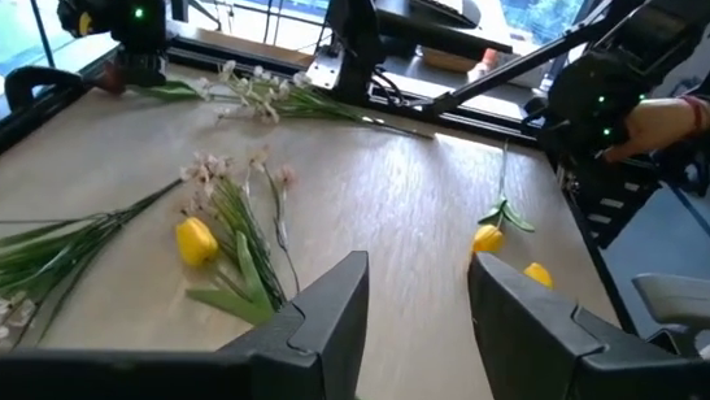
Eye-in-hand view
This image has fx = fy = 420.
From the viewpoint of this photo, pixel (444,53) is 108 cm away.
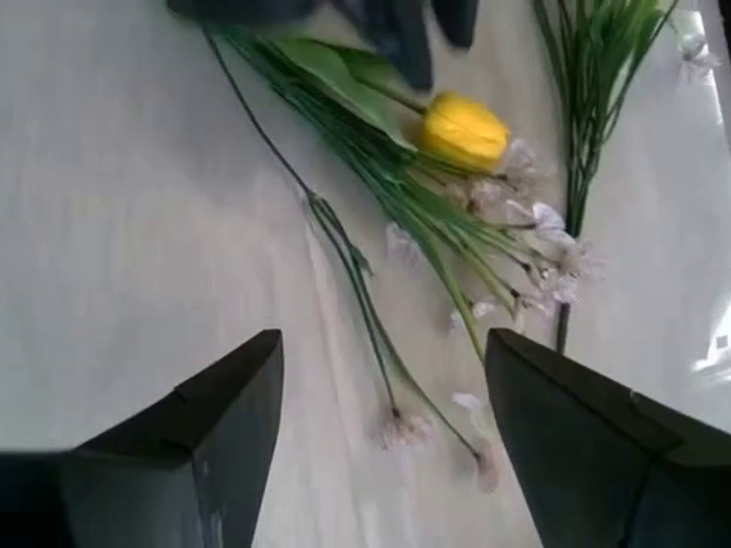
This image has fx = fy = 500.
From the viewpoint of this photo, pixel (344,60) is 26 cm away.
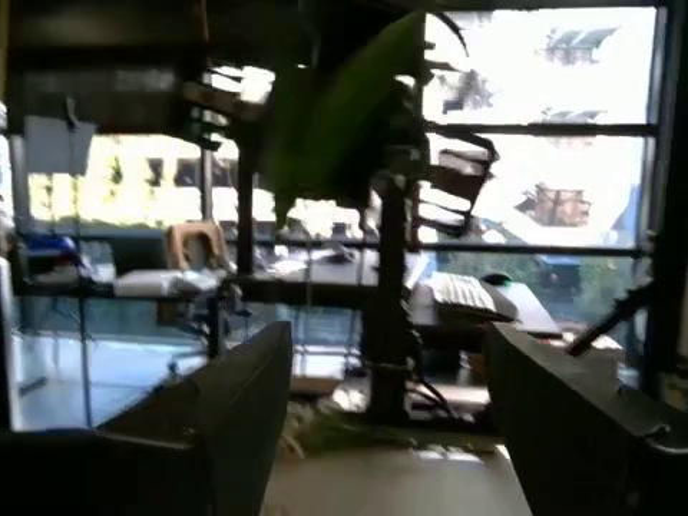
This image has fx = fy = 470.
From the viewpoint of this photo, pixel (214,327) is 241 cm away.
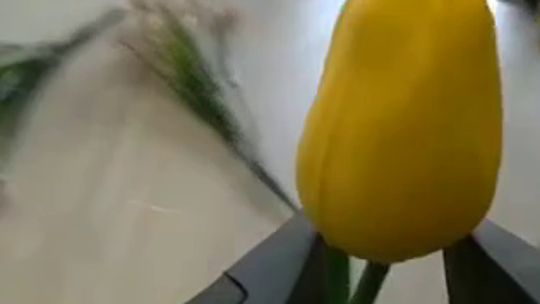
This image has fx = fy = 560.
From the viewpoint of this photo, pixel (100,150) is 47 cm away.
